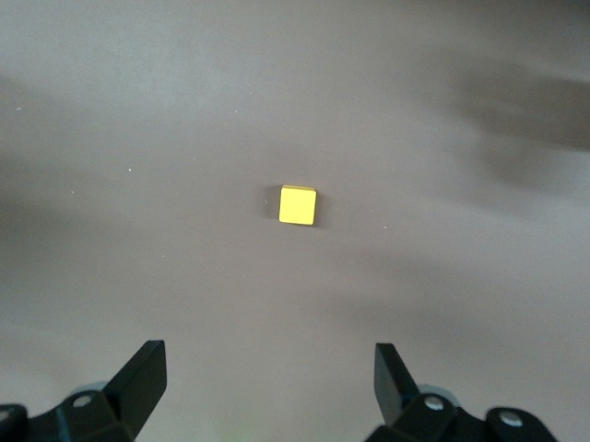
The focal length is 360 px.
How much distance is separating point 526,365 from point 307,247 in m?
0.434

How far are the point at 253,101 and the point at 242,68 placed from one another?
49mm

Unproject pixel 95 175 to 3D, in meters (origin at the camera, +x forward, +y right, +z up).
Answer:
(0.556, -0.317, 0.074)

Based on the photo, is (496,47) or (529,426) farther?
(496,47)

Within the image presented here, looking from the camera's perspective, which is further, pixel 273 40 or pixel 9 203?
pixel 9 203

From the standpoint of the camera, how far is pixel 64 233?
22.70 inches

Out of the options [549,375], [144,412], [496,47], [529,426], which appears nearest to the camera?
[529,426]

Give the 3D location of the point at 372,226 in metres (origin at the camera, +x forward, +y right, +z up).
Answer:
(0.565, 0.119, -0.007)

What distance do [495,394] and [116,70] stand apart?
2.686 ft

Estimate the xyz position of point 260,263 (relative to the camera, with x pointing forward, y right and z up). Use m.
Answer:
(0.581, -0.060, -0.067)

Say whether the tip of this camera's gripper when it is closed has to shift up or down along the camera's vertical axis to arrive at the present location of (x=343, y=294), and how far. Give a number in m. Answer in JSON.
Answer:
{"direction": "down", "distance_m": 0.059}

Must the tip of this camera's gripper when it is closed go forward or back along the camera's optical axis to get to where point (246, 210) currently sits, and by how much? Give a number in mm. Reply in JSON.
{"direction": "forward", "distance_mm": 400}

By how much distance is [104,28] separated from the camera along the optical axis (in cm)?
51.1

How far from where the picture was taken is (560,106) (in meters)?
0.522

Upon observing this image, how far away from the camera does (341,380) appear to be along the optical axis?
62.3 cm

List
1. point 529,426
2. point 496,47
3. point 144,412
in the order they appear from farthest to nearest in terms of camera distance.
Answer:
point 496,47, point 144,412, point 529,426

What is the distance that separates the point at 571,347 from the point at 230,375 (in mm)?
587

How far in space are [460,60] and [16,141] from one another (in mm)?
681

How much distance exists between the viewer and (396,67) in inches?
20.27

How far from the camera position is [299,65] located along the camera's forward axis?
0.517 m

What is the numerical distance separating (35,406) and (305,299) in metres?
0.536

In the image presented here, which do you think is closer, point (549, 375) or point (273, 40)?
point (273, 40)

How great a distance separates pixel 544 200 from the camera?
551 millimetres

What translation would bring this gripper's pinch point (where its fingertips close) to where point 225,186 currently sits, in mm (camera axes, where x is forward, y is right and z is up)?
(392, -101, 116)

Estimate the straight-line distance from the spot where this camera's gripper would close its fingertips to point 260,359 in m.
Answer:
0.490

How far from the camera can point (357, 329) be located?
1.974ft

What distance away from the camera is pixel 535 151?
1.757 feet
